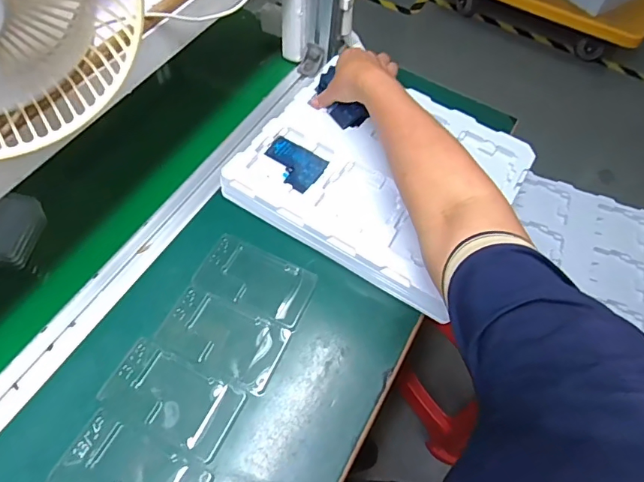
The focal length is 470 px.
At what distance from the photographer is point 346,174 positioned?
23.23 inches

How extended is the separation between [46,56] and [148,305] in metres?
0.270

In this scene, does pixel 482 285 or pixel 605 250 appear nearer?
pixel 482 285

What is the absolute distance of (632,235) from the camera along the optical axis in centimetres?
80.6

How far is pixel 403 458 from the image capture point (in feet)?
3.655

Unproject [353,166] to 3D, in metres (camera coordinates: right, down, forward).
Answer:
(0.040, -0.095, 0.597)

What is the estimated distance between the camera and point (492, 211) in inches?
15.99

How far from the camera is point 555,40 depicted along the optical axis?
6.591ft

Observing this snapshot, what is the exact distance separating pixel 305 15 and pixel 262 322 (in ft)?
1.481

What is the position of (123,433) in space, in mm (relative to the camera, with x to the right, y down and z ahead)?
(-187, 181, 438)

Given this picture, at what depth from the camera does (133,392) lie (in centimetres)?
45.7

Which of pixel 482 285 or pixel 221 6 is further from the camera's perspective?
pixel 221 6

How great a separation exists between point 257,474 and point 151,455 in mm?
100

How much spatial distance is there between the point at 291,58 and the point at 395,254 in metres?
0.384

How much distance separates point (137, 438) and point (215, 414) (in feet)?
0.240

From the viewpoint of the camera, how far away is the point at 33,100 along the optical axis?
33.7cm

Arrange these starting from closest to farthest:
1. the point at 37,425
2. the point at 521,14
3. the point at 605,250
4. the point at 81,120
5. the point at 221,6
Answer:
1. the point at 81,120
2. the point at 37,425
3. the point at 221,6
4. the point at 605,250
5. the point at 521,14

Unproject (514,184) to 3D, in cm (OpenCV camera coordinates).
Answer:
(24.9, -7.4, 60.1)

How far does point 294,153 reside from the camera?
0.598 meters

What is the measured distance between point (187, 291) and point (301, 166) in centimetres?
20.8

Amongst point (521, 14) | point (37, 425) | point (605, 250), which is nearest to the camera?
point (37, 425)

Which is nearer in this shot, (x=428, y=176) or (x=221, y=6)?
(x=428, y=176)

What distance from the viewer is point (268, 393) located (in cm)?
47.6
